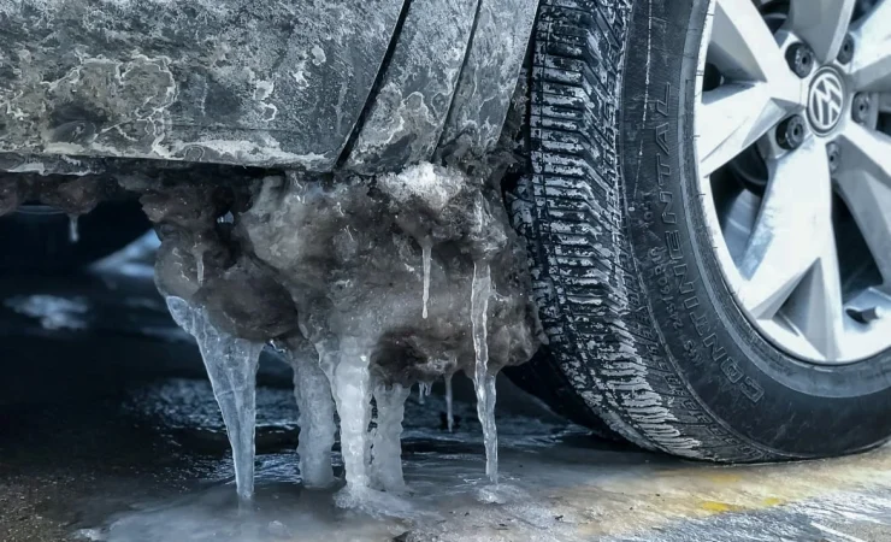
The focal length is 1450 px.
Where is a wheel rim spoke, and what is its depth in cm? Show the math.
Position in the image: (786, 230)
Opposite edges: (757, 317), (815, 141)
Size in pixels = sqrt((815 - 757)^2 + (317 - 141)^2) = 185 px
Physical size: about 17.3 cm
Depth = focal length * physical size / size in pixels = 1450 * 17.3 / 185 = 135.6 cm
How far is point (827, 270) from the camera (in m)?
1.38
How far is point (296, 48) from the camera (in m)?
1.01
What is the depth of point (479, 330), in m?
1.18
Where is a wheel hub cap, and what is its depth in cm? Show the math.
Position in the image: (826, 100)
Opposite edges: (821, 134), (830, 68)
Size in pixels = sqrt((830 - 821)^2 + (134 - 68)^2) = 67 px
Physical size: about 6.4 cm
Depth = focal length * physical size / size in pixels = 1450 * 6.4 / 67 = 138.5 cm
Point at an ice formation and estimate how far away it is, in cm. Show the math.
Position in the image: (353, 298)
Opposite edges: (161, 247), (537, 345)
Size in pixels = sqrt((537 - 161)^2 + (345 - 247)^2) = 389 px
Physical size: about 30.8 cm
Depth = focal length * physical size / size in pixels = 1450 * 30.8 / 389 = 114.8 cm
